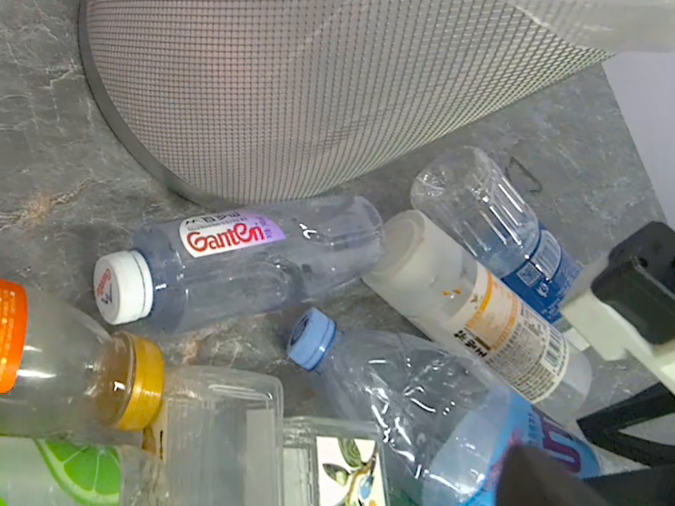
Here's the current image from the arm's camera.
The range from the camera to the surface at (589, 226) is 69 cm.
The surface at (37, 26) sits 34 cm from the camera.
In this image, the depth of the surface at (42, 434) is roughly 26 cm.
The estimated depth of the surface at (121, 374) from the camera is 29 cm.
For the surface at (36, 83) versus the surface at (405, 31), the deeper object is the surface at (36, 83).
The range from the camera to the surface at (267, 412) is 32 cm.
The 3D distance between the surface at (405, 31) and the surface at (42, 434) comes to 21 cm.
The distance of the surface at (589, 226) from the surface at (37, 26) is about 54 cm.
